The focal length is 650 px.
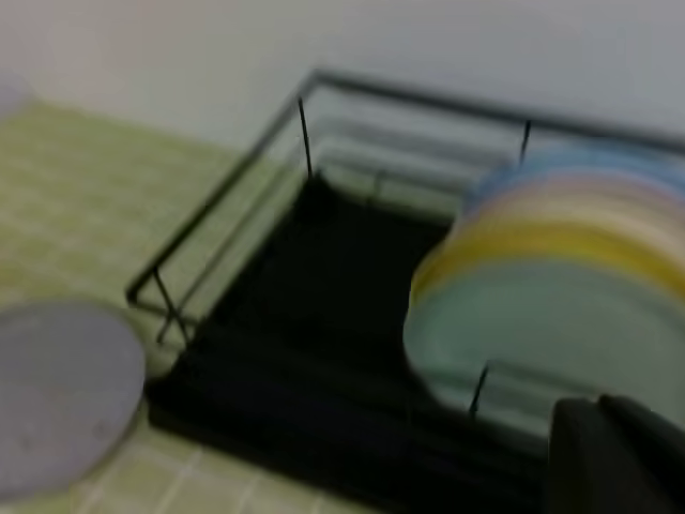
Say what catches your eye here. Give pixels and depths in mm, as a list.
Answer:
- plate [59, 391]: 512 mm

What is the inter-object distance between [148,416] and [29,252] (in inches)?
9.10

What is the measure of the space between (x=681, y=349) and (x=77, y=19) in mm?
606

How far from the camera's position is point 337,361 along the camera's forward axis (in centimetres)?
50.6

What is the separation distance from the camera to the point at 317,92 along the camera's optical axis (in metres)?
0.588

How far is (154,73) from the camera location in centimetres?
66.5

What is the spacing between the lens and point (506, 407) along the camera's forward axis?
0.415m

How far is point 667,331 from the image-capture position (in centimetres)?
34.1

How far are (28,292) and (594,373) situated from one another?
0.471 metres

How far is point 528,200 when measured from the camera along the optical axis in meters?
0.386

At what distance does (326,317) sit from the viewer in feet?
1.752

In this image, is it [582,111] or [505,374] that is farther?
[582,111]

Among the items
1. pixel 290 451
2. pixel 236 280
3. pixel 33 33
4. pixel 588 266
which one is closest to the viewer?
pixel 588 266

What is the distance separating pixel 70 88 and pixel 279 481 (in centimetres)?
52.7

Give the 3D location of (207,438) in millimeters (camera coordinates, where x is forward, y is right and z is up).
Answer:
(469, -89, -116)

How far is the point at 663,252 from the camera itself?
350mm

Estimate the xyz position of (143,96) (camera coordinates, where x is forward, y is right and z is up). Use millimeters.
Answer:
(701, -200, 192)

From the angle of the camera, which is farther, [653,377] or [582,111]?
[582,111]
